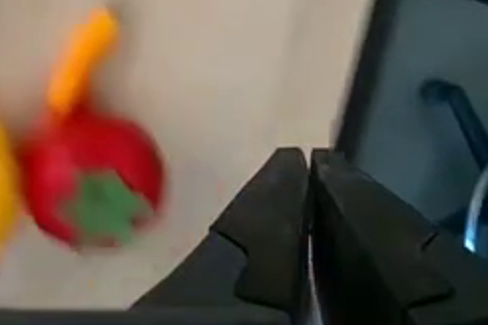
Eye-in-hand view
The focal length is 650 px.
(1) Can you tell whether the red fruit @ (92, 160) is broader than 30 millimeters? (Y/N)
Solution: Y
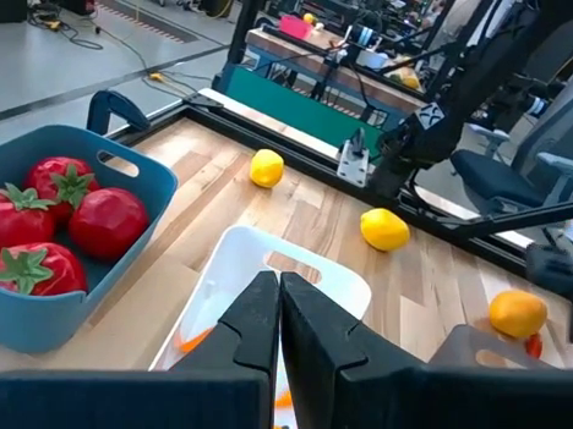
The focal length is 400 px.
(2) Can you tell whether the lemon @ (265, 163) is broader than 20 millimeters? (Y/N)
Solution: Y
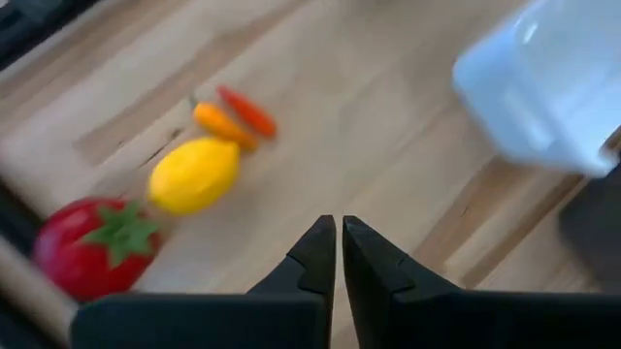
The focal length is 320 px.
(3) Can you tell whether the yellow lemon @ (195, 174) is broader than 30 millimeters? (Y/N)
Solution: Y
